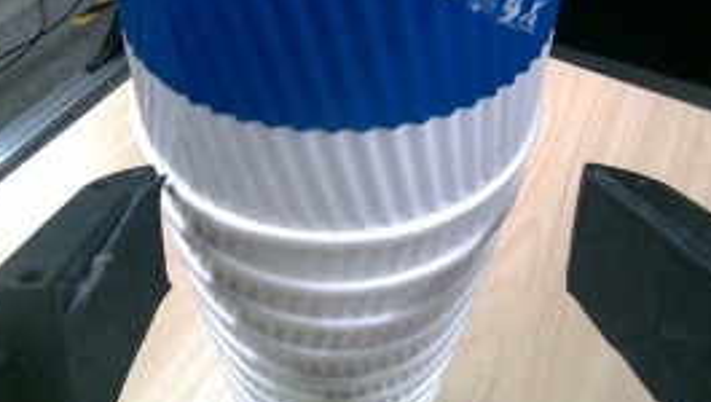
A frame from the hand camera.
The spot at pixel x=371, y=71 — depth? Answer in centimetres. about 6.7 cm
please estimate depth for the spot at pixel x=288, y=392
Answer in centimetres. about 15.2 cm
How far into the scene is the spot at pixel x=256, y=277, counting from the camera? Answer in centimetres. about 9.5 cm
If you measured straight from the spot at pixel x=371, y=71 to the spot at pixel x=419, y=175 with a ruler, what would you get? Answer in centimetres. about 1.9 cm
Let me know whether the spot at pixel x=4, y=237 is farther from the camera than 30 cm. yes
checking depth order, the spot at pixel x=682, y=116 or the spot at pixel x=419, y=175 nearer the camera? the spot at pixel x=419, y=175
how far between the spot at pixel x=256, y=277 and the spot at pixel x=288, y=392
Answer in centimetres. about 6.8 cm
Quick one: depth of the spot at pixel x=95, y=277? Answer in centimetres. about 7.3 cm
